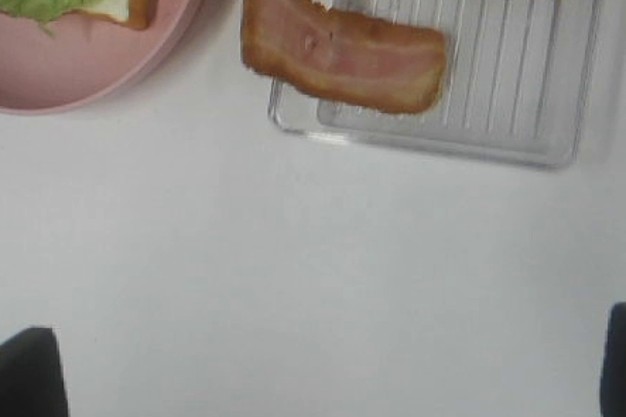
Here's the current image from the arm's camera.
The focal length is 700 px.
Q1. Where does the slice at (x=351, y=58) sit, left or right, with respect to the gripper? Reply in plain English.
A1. Relative to the end effector, the slice at (x=351, y=58) falls on the right.

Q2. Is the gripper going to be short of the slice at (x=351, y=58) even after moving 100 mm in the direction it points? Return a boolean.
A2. True

